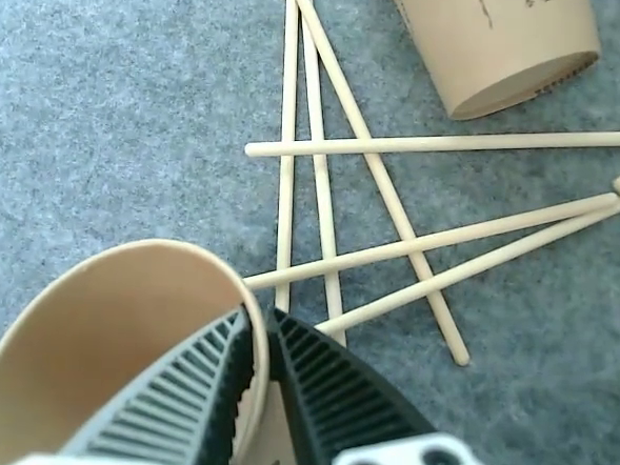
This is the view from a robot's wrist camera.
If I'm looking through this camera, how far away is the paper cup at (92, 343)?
13.8 cm.

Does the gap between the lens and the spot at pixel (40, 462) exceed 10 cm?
No.

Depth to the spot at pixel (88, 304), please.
13.6 cm.

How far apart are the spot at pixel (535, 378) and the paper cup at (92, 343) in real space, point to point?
14.0 cm.

